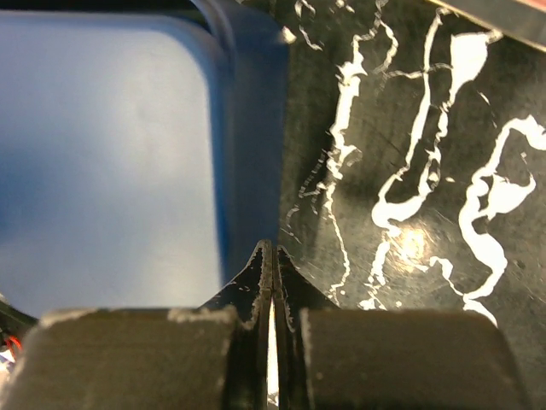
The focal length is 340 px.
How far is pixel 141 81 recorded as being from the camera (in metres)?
0.12

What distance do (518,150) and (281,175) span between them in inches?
4.34

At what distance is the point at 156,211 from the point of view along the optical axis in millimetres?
141

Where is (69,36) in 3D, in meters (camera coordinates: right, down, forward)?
(-0.074, -0.062, 0.119)

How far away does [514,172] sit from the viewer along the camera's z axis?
0.14 metres

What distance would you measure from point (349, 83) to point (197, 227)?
0.317 ft

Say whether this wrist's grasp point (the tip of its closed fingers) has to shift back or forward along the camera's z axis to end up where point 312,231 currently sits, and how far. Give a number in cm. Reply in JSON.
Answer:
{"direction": "forward", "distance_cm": 4.4}

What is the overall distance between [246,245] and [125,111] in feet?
0.25

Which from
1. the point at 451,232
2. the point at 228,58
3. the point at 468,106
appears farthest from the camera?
the point at 451,232

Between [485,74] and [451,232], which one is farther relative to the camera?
[451,232]

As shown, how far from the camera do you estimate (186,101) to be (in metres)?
0.11

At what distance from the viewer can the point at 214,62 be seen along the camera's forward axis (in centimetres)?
10.8

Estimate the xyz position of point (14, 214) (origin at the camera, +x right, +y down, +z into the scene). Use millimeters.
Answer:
(-146, 3, 183)

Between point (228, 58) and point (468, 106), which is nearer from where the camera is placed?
point (228, 58)

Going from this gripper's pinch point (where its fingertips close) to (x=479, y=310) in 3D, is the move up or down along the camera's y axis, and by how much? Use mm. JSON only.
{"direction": "down", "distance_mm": 32}

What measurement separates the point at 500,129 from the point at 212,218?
0.409 feet

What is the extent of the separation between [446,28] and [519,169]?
6.6 centimetres

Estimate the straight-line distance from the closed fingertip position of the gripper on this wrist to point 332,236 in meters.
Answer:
0.05

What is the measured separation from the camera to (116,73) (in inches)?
4.62

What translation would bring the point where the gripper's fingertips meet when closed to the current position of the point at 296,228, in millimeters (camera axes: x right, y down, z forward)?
(14, -8, 47)

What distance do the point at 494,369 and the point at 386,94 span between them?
0.14 metres

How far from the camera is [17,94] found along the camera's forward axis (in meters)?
0.14

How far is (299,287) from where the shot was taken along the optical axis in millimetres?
96

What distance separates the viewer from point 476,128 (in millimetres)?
142

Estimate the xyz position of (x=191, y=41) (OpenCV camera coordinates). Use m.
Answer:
(-0.027, -0.053, 0.105)

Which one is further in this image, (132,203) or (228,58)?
(132,203)

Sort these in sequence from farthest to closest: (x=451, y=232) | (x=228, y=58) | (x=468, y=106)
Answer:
1. (x=451, y=232)
2. (x=468, y=106)
3. (x=228, y=58)
